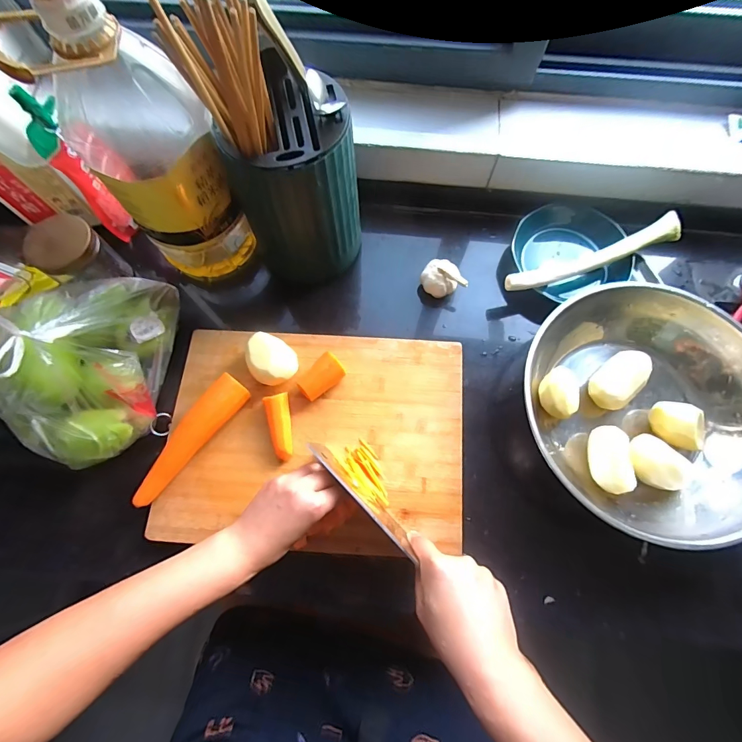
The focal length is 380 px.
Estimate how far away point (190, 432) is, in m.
0.431
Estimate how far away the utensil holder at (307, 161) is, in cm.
48.2
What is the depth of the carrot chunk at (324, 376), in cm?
48.0
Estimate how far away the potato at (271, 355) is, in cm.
48.7
